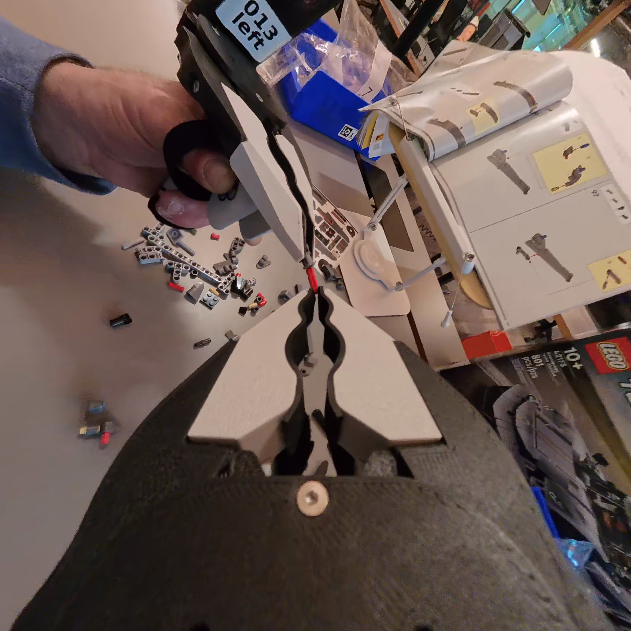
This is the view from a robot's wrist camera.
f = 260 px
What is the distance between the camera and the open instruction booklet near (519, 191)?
13.4 inches

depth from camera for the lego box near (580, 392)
14.0 inches

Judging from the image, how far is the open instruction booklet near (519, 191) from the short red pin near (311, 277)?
13.9 inches

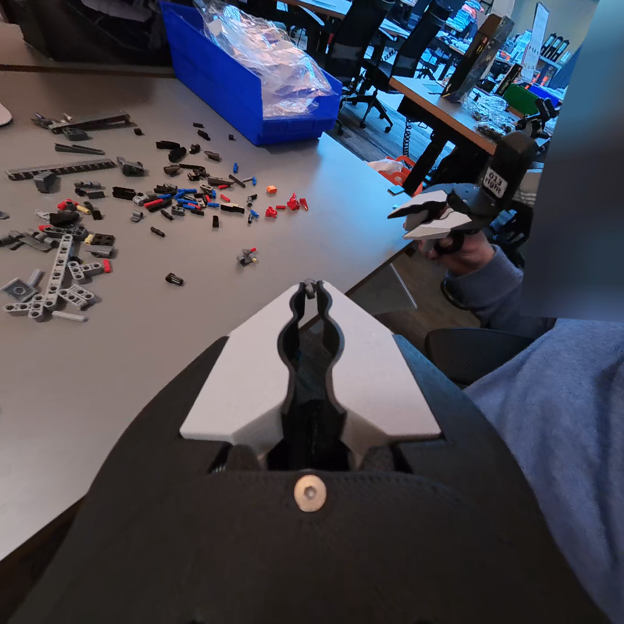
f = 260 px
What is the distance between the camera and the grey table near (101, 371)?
8.3 inches

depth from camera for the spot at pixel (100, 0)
16.9 inches

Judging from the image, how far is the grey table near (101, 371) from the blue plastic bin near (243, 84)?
18.4 inches

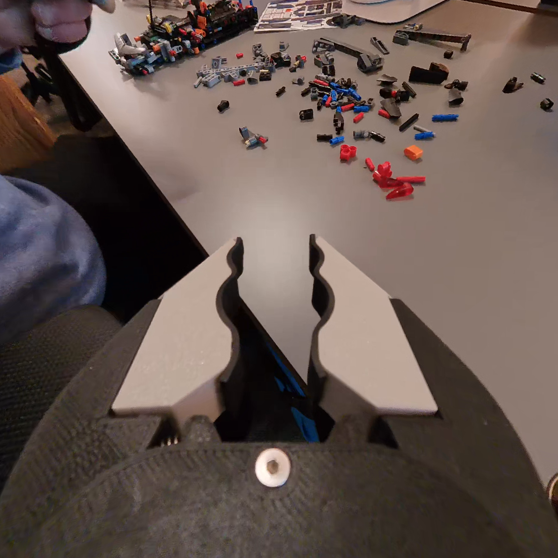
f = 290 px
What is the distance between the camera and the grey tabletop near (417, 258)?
8.2 inches

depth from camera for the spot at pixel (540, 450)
5.7 inches

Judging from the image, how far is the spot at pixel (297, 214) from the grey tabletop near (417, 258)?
3.9 inches

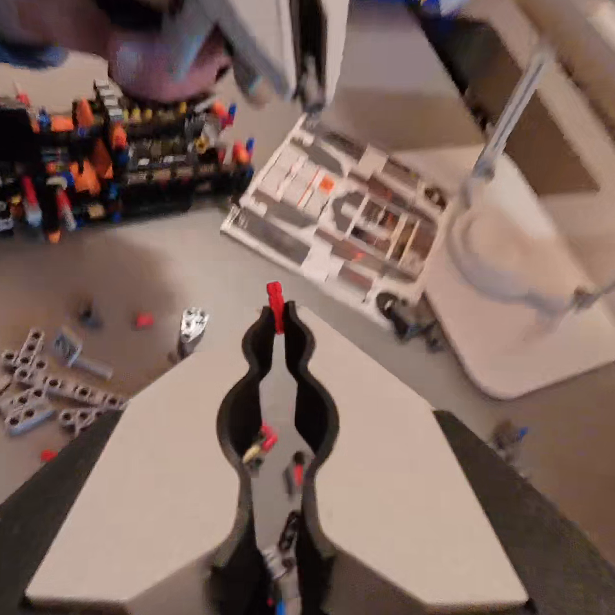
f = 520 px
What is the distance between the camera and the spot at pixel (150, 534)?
2.6 inches

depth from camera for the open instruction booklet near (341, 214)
16.2 inches

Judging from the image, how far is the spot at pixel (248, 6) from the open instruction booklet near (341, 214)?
10.8 inches

